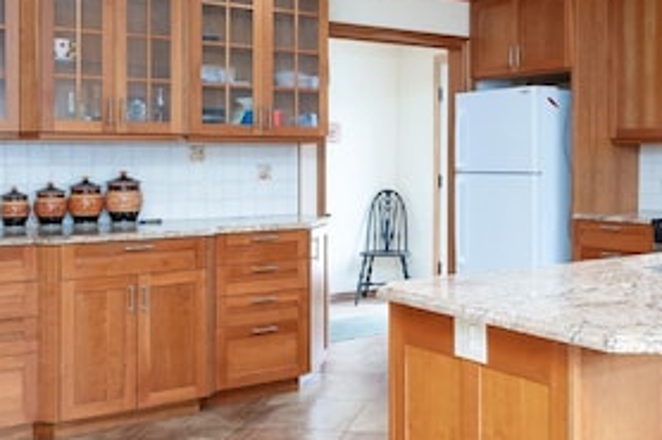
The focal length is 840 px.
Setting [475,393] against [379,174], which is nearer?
[475,393]

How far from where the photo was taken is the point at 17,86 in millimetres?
3914

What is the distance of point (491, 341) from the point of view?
191 cm

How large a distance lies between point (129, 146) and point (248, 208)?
0.77 metres

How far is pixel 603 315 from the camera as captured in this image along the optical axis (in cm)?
169

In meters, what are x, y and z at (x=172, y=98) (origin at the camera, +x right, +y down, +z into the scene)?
(-0.77, -0.61, 4.22)

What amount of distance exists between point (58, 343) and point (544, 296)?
99.5 inches

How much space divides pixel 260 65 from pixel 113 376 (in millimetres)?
1727

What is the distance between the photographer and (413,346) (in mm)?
2158

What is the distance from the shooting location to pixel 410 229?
24.3ft

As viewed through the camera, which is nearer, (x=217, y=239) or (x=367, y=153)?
(x=217, y=239)

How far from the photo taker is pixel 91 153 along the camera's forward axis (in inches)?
173

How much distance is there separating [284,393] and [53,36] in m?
2.08

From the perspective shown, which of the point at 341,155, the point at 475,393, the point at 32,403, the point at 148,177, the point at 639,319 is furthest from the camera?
the point at 341,155

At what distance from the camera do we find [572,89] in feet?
15.7

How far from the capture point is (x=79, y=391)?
385 centimetres

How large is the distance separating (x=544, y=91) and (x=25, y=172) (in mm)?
2802

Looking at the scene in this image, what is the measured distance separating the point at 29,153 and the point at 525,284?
2931mm

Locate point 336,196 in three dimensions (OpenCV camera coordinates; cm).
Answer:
(7, -21, 716)

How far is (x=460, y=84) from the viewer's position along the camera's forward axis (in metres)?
5.65

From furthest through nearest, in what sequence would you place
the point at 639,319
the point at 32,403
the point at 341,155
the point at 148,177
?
the point at 341,155 → the point at 148,177 → the point at 32,403 → the point at 639,319

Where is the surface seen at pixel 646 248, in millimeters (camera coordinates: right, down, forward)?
(1712, 156, 4375)
